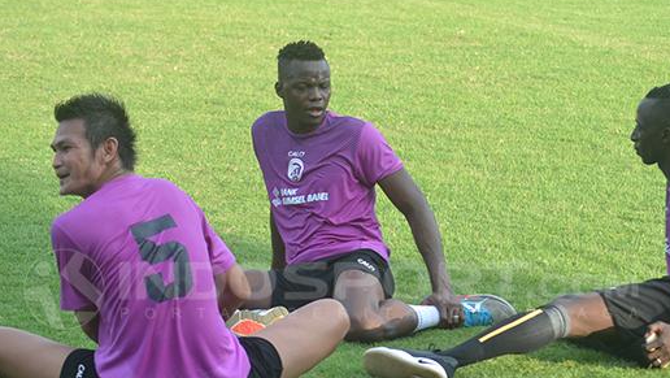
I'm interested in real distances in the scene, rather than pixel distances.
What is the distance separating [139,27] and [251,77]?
614 cm

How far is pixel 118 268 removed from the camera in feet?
36.7

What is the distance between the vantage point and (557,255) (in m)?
18.0

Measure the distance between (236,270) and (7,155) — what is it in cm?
1152

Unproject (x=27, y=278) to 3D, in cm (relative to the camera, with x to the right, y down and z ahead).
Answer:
(-178, 52, 1665)

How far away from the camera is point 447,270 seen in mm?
16011

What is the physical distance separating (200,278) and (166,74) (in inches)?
768

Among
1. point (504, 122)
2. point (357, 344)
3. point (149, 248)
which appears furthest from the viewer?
point (504, 122)

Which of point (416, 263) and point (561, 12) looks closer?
point (416, 263)

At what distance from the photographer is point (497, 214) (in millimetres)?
20123

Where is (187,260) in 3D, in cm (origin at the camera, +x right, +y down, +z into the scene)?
(-58, 28, 1137)

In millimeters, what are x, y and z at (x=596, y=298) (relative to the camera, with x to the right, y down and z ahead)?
(1229, 512, 13510)

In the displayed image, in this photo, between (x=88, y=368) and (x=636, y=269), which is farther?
(x=636, y=269)

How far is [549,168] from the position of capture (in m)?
23.0

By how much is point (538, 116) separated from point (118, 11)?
1283cm

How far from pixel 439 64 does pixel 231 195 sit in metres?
11.8

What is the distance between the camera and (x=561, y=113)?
27.3 m

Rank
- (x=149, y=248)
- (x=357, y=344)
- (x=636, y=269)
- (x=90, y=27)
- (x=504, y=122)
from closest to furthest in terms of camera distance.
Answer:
(x=149, y=248), (x=357, y=344), (x=636, y=269), (x=504, y=122), (x=90, y=27)

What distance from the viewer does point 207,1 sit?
1629 inches

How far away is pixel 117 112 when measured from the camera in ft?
39.0

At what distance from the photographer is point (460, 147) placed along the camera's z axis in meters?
24.6

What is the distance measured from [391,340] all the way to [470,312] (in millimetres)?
666

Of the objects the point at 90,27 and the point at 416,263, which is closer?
the point at 416,263
